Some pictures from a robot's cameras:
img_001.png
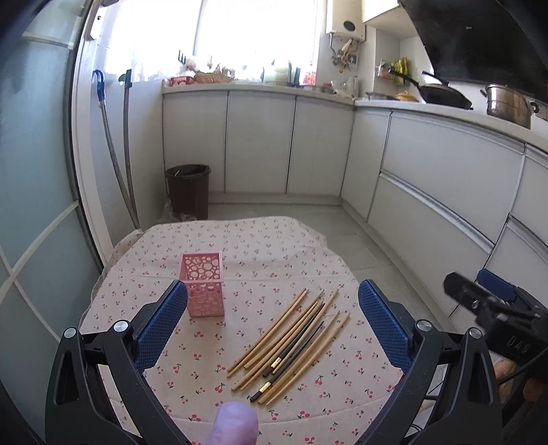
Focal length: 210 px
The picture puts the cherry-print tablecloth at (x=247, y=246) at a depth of 550mm.
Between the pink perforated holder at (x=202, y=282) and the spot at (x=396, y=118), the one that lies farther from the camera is the spot at (x=396, y=118).
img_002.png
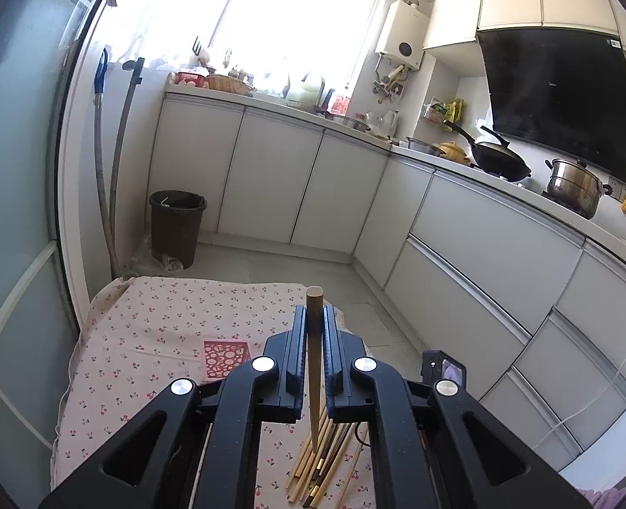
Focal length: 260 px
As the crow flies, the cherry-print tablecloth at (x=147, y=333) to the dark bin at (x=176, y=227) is 625mm.
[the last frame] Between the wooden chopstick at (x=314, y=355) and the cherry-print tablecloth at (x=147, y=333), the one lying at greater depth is the cherry-print tablecloth.
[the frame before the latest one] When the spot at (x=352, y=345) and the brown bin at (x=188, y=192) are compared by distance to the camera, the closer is the spot at (x=352, y=345).
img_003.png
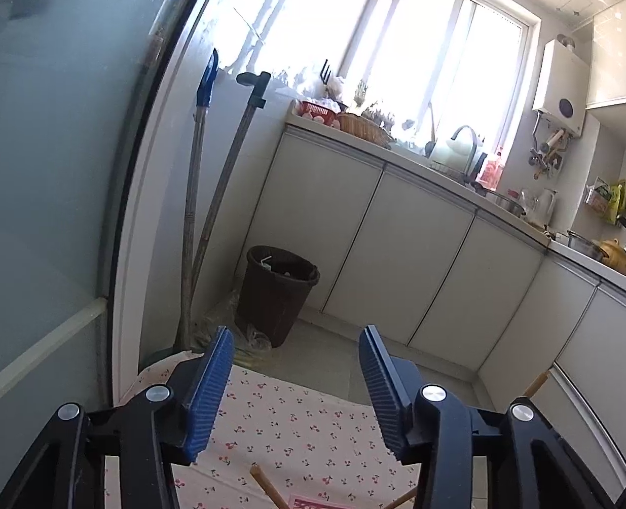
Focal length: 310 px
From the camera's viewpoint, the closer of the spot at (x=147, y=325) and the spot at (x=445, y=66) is the spot at (x=147, y=325).
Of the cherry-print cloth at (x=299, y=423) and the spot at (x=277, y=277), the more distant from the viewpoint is the spot at (x=277, y=277).
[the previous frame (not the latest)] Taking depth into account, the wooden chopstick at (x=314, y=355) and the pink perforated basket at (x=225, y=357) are 284mm apart.
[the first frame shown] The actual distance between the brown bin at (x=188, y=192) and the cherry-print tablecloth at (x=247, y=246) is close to 634mm.
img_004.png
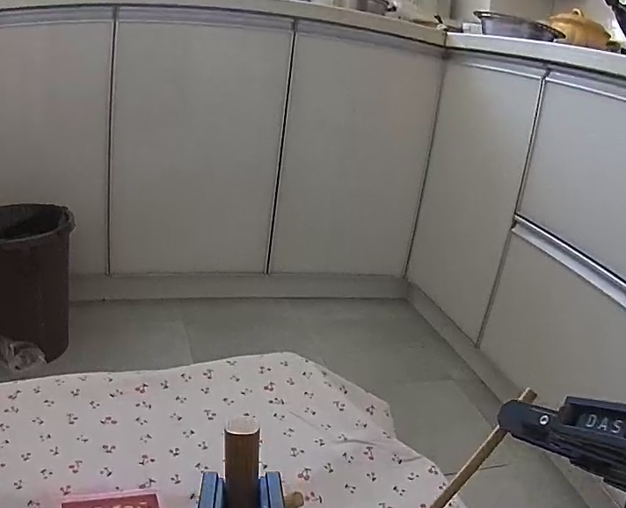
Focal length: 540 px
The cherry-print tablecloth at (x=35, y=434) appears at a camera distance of 484mm.
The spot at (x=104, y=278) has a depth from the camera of 1281mm.
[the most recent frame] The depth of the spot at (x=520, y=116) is 1077mm.
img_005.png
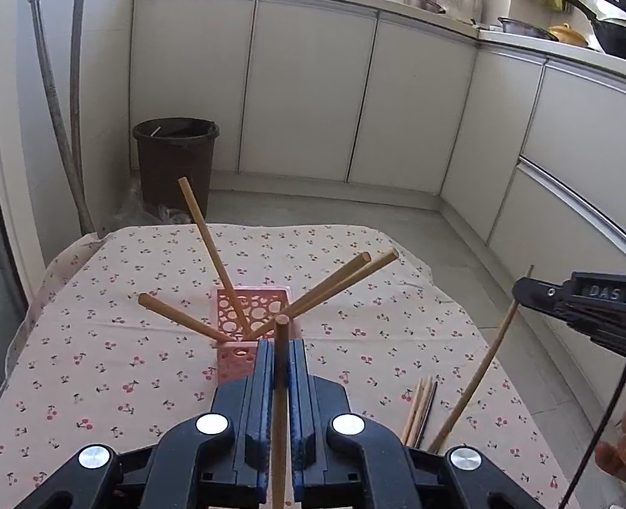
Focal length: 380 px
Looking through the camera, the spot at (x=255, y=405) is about 85mm away.
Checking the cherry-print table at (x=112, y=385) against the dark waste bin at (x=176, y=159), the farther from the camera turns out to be the dark waste bin.
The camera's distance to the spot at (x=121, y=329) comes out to 407mm.
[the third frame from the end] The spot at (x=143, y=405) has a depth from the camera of 66mm.
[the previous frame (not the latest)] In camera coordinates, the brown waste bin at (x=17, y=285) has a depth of 931mm.
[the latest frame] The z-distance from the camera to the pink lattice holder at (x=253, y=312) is 362mm.
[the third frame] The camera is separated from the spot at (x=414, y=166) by 1083mm.
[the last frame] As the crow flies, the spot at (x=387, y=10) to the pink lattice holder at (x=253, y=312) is 1151mm.
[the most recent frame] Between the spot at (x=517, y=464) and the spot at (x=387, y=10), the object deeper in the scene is the spot at (x=387, y=10).
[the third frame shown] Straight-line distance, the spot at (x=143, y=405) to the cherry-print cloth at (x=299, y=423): 481mm.
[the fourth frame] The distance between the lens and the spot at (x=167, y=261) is 1319mm.
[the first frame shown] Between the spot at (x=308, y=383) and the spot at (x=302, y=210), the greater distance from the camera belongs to the spot at (x=302, y=210).
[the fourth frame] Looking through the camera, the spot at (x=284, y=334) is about 1308mm away.
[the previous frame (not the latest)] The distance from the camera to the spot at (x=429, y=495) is 506mm.
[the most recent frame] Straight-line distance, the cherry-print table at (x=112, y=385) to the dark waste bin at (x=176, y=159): 769mm.
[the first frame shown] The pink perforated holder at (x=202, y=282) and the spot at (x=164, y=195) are 1117mm apart.
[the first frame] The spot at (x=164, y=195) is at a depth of 1212mm.
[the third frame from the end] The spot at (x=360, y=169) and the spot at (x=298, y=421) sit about 896mm from each other.
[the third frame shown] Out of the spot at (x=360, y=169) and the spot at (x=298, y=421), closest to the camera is the spot at (x=298, y=421).
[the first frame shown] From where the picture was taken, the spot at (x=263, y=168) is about 1307mm away.
